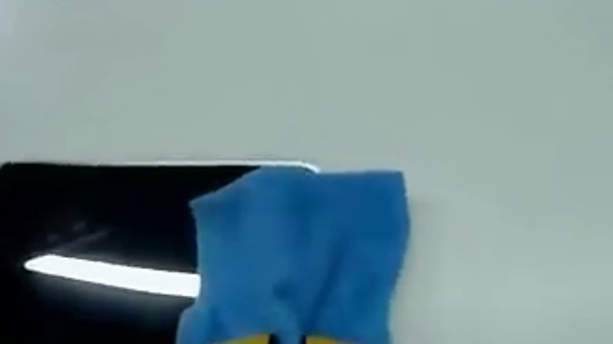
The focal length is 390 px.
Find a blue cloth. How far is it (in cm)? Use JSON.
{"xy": [302, 249], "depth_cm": 11.1}
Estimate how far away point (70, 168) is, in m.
0.205
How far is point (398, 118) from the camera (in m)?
0.173
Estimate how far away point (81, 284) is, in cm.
16.6
